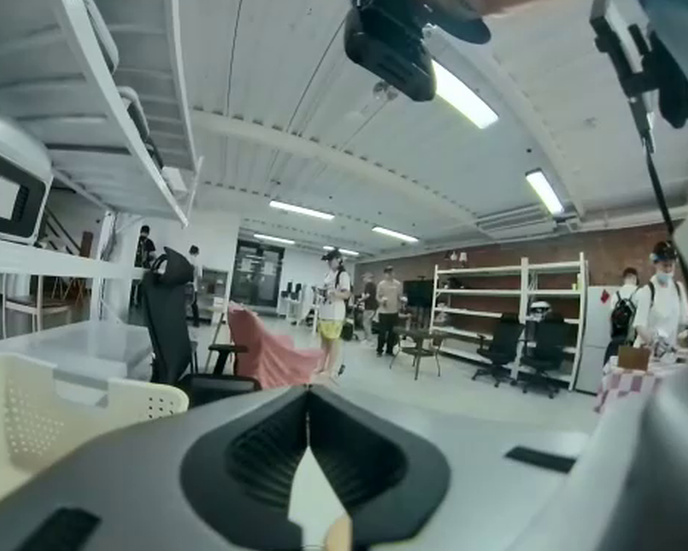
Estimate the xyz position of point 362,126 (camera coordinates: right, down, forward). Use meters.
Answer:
(0.239, -1.620, 2.175)

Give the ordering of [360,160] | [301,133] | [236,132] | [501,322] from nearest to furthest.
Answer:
1. [236,132]
2. [301,133]
3. [360,160]
4. [501,322]

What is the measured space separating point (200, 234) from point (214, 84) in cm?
327.1

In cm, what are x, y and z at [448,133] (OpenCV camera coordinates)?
(117.2, -153.1, 213.0)

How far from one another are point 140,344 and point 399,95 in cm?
271.5

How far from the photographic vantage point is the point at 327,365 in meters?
2.546

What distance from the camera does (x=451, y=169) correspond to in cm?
277.9

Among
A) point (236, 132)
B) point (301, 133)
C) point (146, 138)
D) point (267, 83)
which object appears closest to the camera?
point (146, 138)

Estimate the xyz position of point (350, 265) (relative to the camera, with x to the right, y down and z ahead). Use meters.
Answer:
(0.171, -0.260, 5.597)

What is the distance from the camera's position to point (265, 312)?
464.4 centimetres

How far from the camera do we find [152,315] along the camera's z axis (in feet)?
2.116

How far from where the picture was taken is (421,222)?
4644 mm

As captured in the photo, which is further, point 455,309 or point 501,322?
point 455,309

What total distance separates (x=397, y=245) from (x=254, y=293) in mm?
3552

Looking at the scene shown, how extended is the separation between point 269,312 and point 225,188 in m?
2.758

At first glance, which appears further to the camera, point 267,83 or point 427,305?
point 427,305

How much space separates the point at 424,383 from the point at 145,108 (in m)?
3.793

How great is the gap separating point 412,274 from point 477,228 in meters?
1.881

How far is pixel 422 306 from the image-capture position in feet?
17.628

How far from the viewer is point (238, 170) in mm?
3098

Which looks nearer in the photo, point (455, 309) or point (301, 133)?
point (301, 133)

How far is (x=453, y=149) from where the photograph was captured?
93.54 inches

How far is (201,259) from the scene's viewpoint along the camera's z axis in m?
4.057
